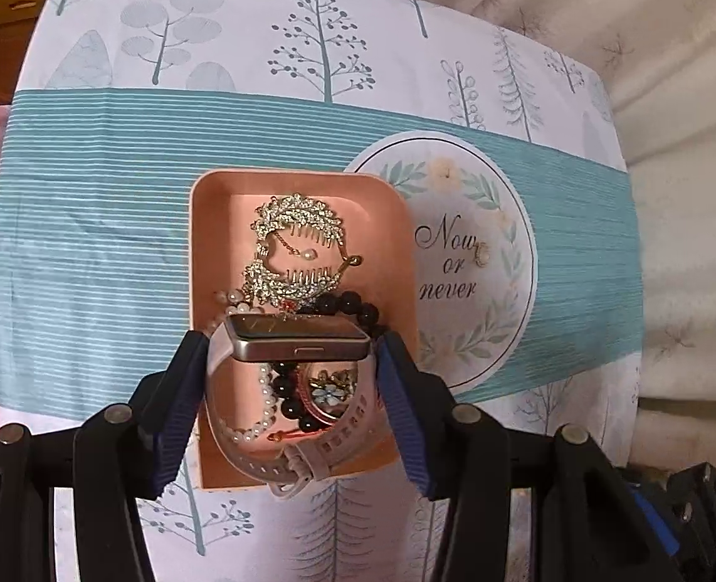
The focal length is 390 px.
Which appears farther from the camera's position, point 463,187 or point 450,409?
point 463,187

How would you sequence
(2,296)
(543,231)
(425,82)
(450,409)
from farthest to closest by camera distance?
(543,231) → (425,82) → (2,296) → (450,409)

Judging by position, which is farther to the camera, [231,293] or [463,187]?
[463,187]

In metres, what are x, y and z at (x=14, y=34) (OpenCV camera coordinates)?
(-0.952, -0.701, 0.567)

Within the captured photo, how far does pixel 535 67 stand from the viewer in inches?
14.12

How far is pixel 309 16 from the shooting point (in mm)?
259

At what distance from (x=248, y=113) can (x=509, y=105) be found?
0.845ft

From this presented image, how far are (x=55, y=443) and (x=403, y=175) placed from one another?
10.77 inches

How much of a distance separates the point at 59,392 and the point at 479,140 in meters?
0.39

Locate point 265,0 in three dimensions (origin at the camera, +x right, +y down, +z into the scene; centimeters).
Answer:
(-6.8, -23.7, 24.4)

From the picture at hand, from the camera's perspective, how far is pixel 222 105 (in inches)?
9.17

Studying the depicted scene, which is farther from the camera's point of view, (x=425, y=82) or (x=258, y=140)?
(x=425, y=82)

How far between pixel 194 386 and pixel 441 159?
266 mm

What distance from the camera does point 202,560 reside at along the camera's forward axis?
222 millimetres

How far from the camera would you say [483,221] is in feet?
1.02

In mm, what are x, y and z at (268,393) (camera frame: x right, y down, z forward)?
(-55, 66, 236)

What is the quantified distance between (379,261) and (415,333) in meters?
0.06

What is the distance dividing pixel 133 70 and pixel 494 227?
0.32 m

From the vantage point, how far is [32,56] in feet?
0.57

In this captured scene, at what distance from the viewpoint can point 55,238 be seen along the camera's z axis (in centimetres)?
19.1

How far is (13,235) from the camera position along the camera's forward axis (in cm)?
17.8

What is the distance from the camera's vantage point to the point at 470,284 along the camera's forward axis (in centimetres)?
30.3

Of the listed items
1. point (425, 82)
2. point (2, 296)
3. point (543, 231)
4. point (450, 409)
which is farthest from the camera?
point (543, 231)
